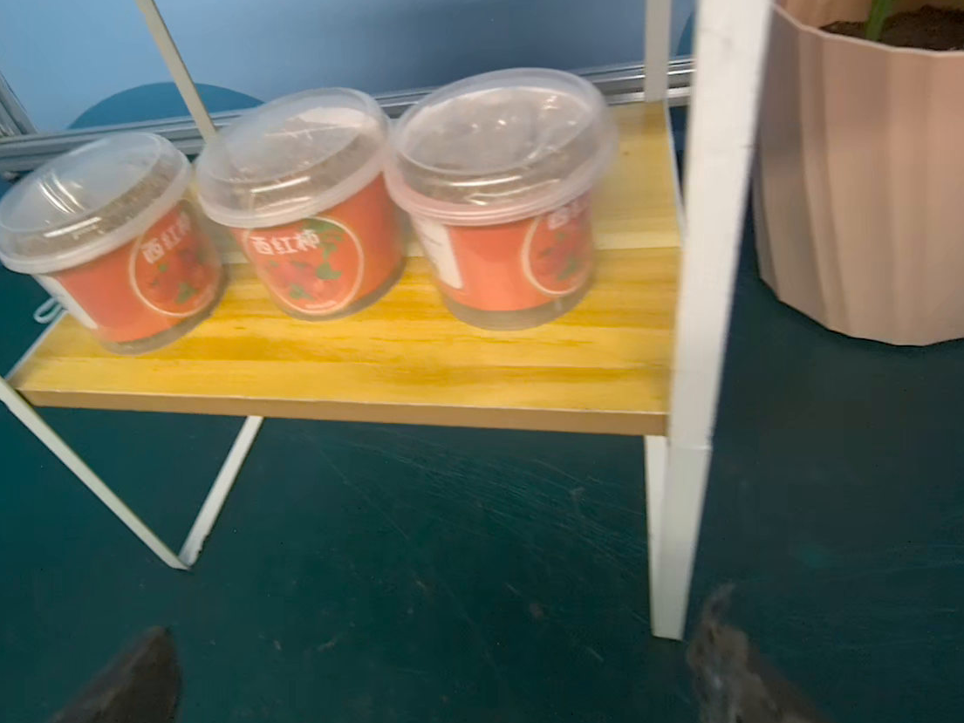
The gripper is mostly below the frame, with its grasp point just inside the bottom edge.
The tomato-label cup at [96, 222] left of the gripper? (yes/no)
yes
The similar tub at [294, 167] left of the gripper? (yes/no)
yes
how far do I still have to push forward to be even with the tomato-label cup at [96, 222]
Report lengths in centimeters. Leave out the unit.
16.2
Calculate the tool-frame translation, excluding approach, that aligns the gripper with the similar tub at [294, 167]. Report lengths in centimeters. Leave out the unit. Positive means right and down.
(-5.1, -4.3)
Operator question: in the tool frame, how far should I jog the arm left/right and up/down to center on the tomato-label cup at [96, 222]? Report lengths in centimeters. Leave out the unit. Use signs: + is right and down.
(-13.1, -2.3)
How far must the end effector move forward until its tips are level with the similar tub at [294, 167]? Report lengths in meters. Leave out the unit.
0.164
